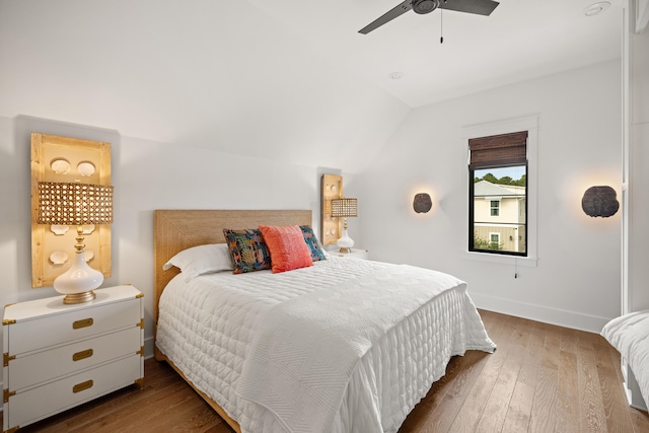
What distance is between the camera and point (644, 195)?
188cm

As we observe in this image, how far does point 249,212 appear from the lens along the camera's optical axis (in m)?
3.25

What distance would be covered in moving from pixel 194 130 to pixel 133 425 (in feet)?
7.30

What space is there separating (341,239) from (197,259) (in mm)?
2177

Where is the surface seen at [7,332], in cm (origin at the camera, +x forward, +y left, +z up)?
(158, 170, -62)

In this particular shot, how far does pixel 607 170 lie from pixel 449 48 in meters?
1.99

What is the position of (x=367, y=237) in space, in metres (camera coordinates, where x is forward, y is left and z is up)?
(4.81, -0.70, -0.35)

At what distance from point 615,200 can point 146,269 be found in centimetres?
438

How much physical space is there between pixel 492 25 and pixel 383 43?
0.85 m

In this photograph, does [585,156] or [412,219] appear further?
[412,219]

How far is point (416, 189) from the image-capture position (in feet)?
13.9

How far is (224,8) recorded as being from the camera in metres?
2.01

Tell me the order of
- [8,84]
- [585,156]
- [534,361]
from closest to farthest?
[8,84] → [534,361] → [585,156]

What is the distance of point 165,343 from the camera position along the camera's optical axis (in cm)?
227

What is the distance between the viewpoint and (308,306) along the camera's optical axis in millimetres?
1611

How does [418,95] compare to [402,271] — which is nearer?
[402,271]

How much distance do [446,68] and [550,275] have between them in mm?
2501

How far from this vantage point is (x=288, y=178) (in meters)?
3.78

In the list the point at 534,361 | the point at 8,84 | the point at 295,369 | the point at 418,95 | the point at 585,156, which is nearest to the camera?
the point at 295,369

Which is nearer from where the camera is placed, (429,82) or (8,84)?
(8,84)

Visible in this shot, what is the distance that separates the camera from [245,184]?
3.28 m

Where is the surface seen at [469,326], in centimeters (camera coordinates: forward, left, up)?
(256, -125, -95)

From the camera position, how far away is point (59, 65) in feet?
6.07
